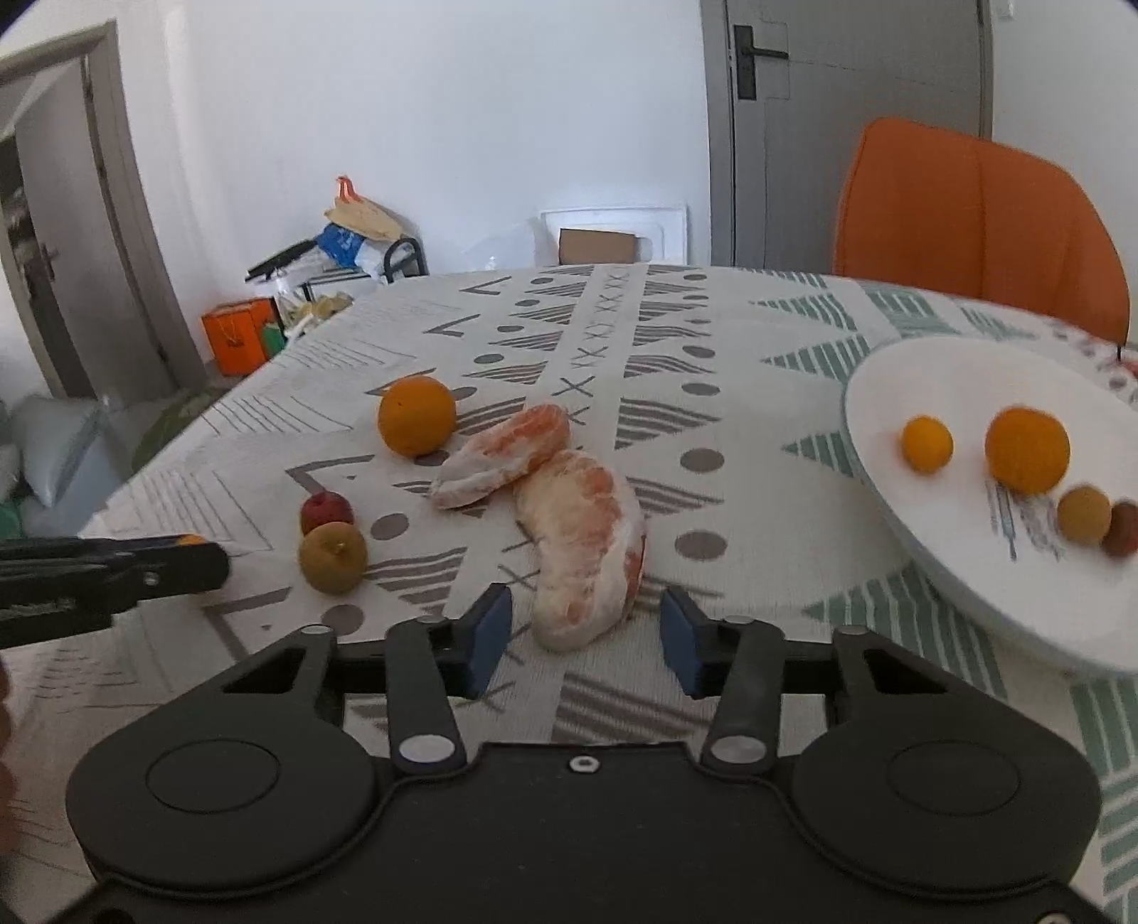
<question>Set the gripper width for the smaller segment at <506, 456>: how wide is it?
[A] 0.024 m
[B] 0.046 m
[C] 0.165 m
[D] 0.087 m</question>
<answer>A</answer>
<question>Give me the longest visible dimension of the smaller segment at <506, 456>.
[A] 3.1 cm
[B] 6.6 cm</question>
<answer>B</answer>
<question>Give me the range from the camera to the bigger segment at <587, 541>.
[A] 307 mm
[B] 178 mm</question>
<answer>B</answer>
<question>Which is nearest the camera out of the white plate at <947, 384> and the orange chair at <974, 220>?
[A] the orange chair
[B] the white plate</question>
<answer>B</answer>
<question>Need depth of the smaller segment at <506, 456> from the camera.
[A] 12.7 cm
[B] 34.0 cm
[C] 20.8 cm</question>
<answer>C</answer>
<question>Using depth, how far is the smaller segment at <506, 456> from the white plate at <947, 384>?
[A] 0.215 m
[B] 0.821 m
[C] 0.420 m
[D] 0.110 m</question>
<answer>A</answer>
